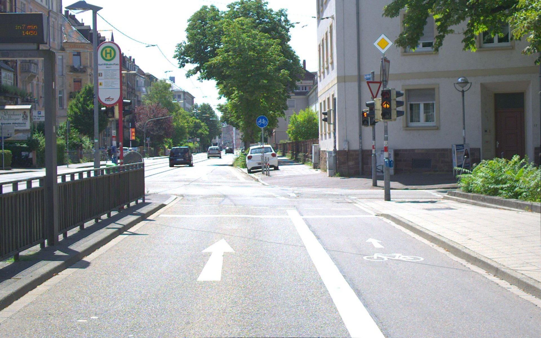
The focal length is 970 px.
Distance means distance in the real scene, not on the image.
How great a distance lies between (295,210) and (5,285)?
45.6 feet

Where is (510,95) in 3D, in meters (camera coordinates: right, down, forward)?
(9.98, -2.86, 39.81)

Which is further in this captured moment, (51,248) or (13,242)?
(51,248)

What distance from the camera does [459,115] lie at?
126 feet

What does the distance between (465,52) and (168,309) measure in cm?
3077

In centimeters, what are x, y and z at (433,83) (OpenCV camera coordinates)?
(660, -325, 3861)

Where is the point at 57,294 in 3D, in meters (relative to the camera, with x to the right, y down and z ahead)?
(-2.20, 1.33, 10.04)

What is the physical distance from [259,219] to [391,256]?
7.03m

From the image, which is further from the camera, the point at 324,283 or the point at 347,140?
the point at 347,140

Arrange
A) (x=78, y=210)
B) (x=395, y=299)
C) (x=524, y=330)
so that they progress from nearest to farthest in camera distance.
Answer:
(x=524, y=330) < (x=395, y=299) < (x=78, y=210)

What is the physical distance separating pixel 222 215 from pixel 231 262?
842 centimetres

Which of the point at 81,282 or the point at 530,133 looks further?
the point at 530,133

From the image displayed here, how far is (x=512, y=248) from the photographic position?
43.5 ft

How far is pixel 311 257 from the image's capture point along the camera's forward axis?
13.4 meters

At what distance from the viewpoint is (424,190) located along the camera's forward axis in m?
31.1

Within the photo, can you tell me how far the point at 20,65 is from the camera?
13338 mm

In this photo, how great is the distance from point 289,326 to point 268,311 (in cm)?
63

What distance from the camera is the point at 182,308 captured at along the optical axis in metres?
9.17

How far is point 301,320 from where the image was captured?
8.42 m

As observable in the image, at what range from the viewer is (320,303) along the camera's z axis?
30.8 ft

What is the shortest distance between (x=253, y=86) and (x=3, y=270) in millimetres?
57936

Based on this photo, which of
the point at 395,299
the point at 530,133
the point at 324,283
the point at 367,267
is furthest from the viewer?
the point at 530,133

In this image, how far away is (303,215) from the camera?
21951mm
